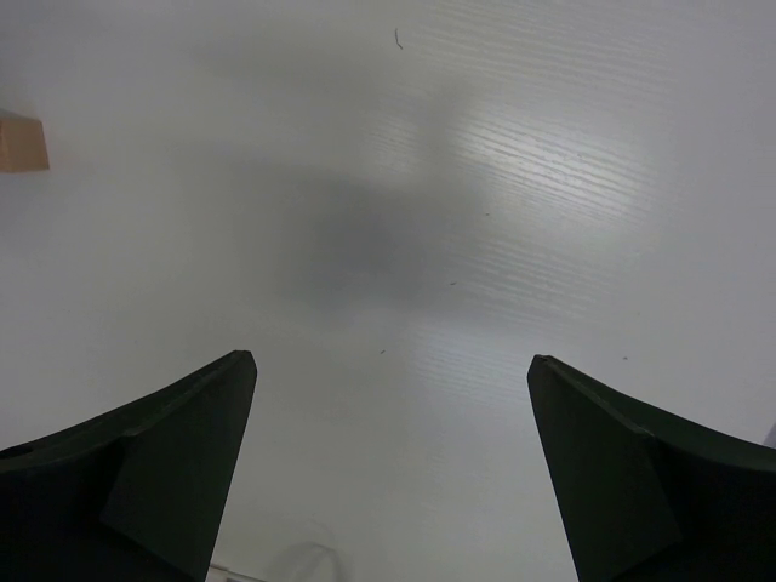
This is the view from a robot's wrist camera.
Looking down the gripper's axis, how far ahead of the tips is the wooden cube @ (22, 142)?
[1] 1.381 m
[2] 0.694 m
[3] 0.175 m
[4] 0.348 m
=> 3
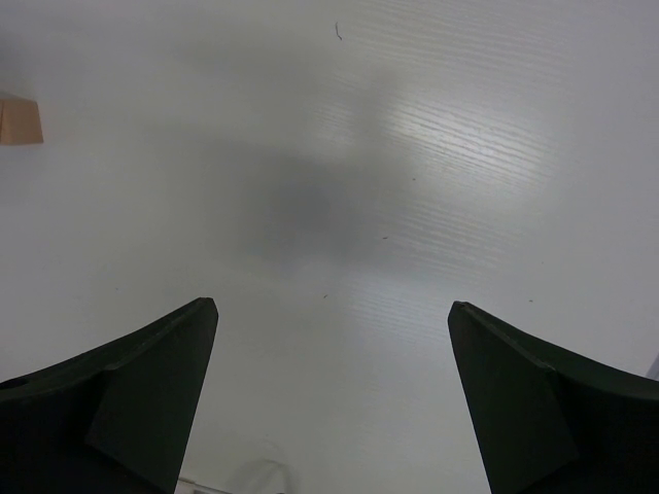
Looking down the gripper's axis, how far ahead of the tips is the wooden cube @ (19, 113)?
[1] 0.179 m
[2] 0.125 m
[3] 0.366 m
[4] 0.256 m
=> 1
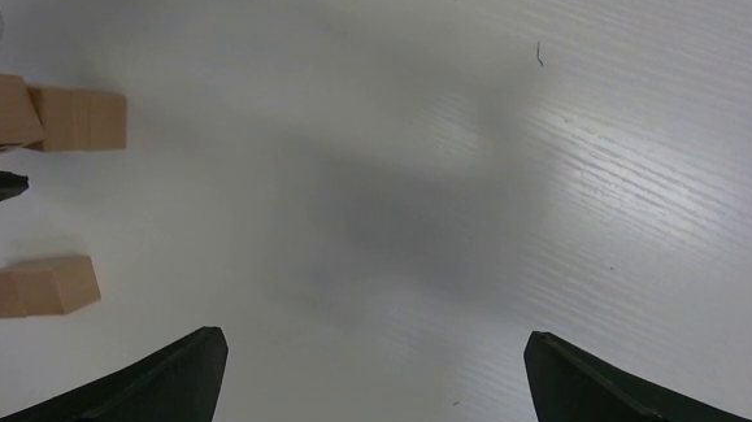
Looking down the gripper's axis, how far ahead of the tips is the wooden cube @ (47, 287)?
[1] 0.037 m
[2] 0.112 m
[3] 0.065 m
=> 2
